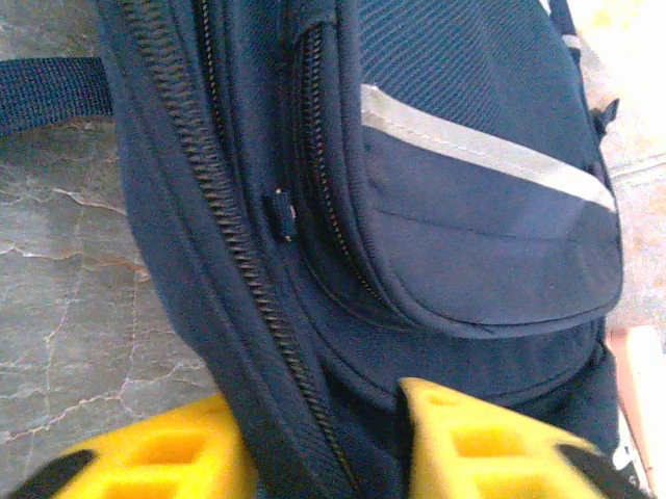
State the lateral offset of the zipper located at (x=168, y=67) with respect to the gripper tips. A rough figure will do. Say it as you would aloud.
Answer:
three centimetres to the left
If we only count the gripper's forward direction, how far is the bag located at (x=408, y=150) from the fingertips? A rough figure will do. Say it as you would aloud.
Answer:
seven centimetres
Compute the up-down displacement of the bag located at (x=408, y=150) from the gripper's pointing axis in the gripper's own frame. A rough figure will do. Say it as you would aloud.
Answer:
four centimetres up
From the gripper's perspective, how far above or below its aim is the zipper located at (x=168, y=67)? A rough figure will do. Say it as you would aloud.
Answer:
seven centimetres up
